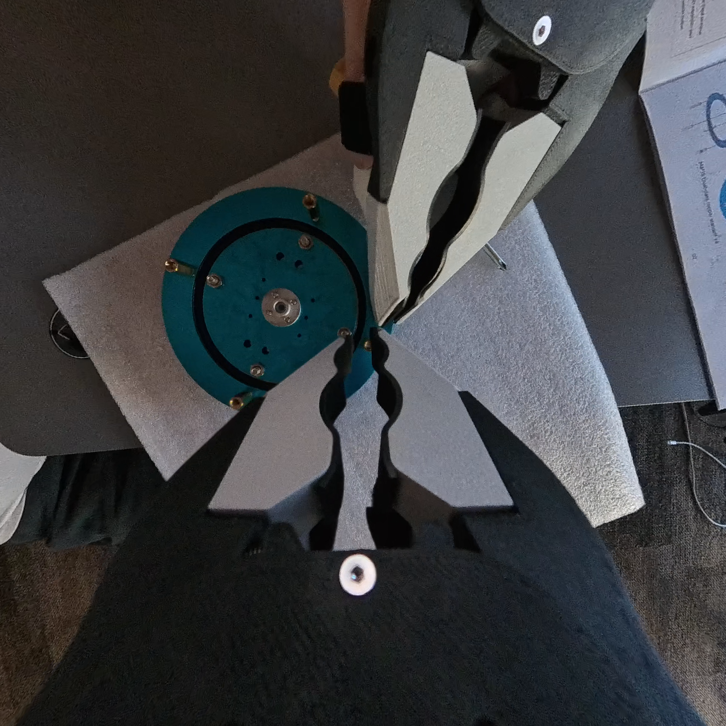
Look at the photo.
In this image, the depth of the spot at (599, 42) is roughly 0.096 m.
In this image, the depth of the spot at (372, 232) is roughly 0.125 m.
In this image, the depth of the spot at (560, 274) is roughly 0.191 m.
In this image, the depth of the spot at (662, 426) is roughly 0.955 m.
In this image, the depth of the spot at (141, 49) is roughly 0.170 m.
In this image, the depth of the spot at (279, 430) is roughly 0.083 m.
